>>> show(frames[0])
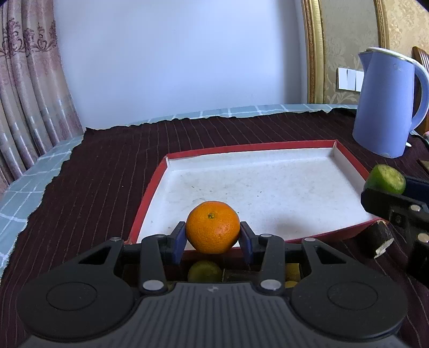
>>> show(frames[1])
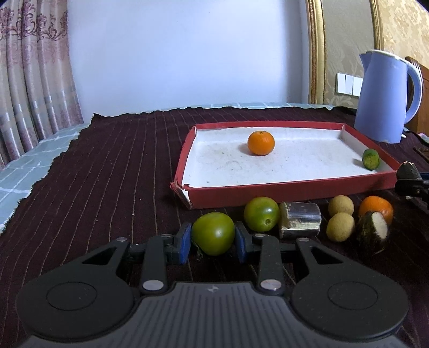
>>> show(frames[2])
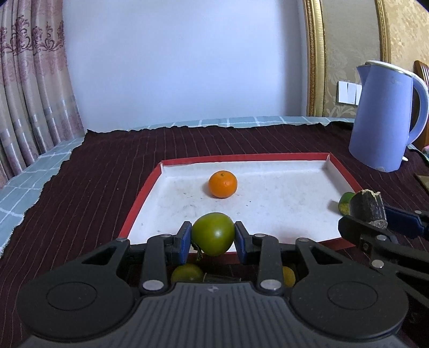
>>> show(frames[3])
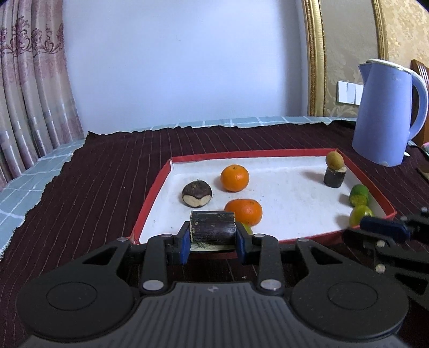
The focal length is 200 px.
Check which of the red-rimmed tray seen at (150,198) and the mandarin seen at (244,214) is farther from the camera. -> the red-rimmed tray
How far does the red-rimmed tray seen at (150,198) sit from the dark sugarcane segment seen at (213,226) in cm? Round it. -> ~15 cm
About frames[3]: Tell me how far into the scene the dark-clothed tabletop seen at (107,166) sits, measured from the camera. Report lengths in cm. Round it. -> ~42 cm
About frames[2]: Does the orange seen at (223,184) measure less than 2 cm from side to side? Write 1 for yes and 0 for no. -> 0
